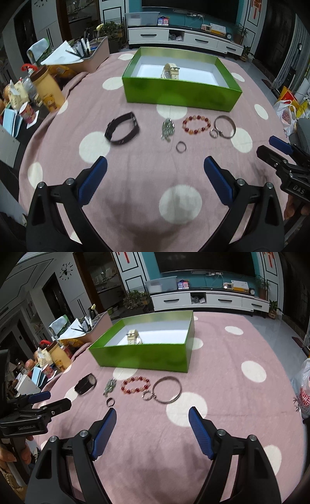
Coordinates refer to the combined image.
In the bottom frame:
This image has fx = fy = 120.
Question: Say the depth of the green box at (143, 357). Tell me briefly.
Answer: It's roughly 10.3 inches from the lens.

Question: Say the depth of the cream watch at (134, 337). Tell me briefly.
Answer: It's roughly 12.4 inches from the lens.

Question: Say the depth of the point at (94, 344). Tell me briefly.
Answer: It's roughly 12.9 inches from the lens.

Question: Say the depth of the point at (209, 370). Tell me briefly.
Answer: It's roughly 9.6 inches from the lens.

